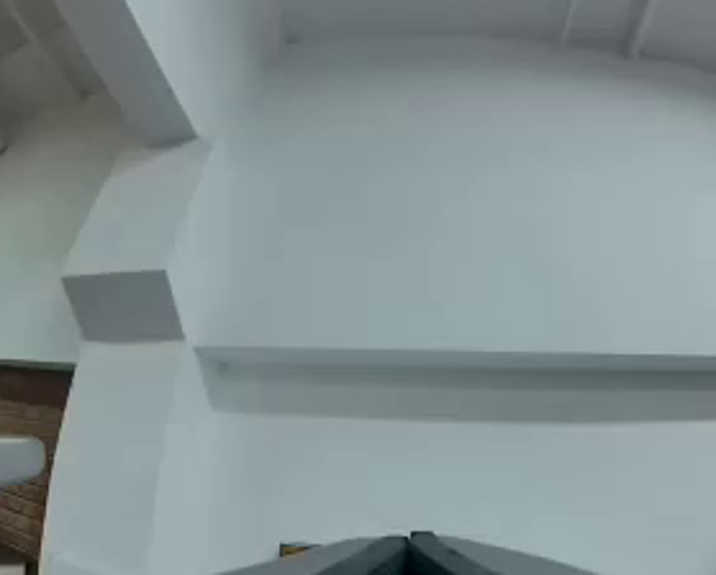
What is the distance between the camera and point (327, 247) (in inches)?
44.28

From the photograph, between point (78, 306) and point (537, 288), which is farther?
point (78, 306)

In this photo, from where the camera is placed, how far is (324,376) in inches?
43.41

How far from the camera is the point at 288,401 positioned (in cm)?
108.0

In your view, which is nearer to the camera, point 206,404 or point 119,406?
point 119,406

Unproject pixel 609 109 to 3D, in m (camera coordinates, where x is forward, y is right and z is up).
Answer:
(1.314, 0.973, 0.747)

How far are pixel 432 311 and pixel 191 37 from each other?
1.139 metres

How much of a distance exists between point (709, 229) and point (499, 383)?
88.9 cm

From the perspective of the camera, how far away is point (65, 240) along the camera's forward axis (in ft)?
4.730

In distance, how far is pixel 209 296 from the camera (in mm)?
1107

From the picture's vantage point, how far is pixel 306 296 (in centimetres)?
105.4

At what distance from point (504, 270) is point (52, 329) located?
150.1cm

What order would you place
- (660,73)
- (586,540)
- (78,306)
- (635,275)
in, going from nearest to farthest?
(586,540), (635,275), (78,306), (660,73)

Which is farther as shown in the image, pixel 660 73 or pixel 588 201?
pixel 660 73

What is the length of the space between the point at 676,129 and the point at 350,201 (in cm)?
133.7

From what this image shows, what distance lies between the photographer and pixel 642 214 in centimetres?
103.5

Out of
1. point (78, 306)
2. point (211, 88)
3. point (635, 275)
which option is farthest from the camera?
point (211, 88)

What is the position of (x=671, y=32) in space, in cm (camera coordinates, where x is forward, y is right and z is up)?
(138.4, 145.0, 131.3)

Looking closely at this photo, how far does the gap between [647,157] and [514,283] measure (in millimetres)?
800

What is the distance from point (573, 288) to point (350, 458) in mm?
757

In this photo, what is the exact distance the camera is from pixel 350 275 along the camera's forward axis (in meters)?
1.063

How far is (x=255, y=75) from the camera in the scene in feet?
5.225

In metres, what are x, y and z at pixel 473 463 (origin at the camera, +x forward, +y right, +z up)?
(0.910, 0.296, -0.456)
